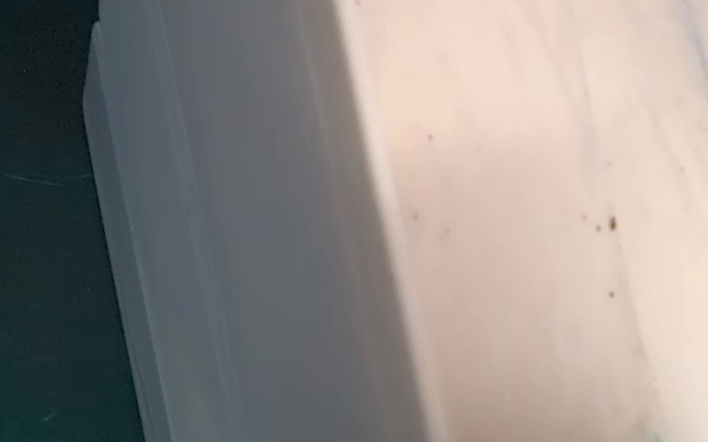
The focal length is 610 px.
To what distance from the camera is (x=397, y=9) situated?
83mm

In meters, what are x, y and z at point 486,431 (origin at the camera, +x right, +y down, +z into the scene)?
(0.018, 0.026, 0.077)

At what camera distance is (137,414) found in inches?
10.55

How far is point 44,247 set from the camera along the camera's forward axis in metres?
0.268

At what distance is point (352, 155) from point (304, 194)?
0.014 meters

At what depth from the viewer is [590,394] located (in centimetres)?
8.5

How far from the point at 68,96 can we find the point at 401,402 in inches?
9.76

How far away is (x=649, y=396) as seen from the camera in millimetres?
89

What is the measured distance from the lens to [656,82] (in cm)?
10.3

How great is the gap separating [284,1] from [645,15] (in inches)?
2.53

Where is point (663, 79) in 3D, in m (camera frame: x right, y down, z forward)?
(0.056, -0.024, 0.104)

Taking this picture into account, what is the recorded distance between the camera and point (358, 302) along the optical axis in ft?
0.262

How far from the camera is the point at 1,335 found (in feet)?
0.842

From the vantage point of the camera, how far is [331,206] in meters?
0.083

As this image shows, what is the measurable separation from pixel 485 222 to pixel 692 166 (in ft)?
0.161

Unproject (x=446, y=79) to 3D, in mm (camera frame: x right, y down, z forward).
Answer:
(13, -18, 84)

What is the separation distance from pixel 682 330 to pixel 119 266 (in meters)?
0.220
